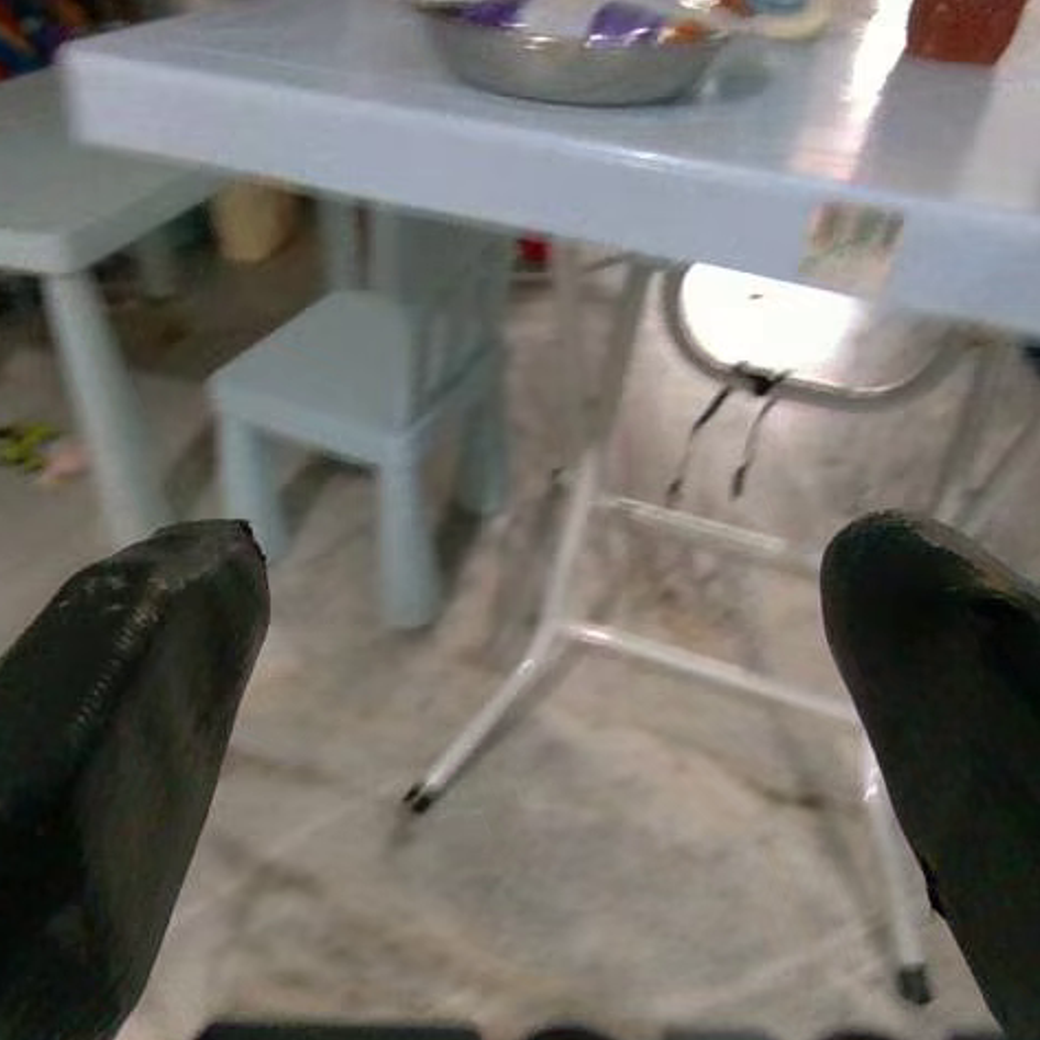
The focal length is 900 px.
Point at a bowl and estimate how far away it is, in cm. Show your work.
Pixel: (509, 62)
Opposite edges: (437, 49), (704, 74)
Size in the image = sqrt((704 - 437)**2 + (74 - 49)**2) = 268 px
True size ~ 11.2 cm
Depth = focal length * true size / size in the image = 900 * 11.2 / 268 = 37.6 cm
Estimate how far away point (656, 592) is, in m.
1.15
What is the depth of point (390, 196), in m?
0.38
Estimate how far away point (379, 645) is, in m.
1.07
